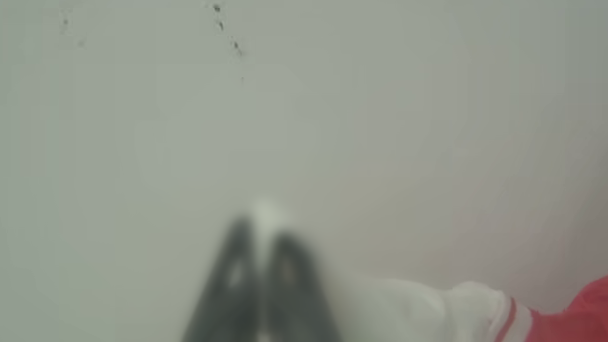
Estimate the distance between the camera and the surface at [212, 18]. about 0.361 m
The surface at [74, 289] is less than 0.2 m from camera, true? no
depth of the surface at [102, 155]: about 0.346 m
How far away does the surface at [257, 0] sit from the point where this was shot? about 0.367 m
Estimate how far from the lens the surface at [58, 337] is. about 0.349 m
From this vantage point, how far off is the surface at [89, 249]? about 0.352 m
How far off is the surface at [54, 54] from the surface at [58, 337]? about 0.237 m
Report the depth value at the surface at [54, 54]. about 0.336 m
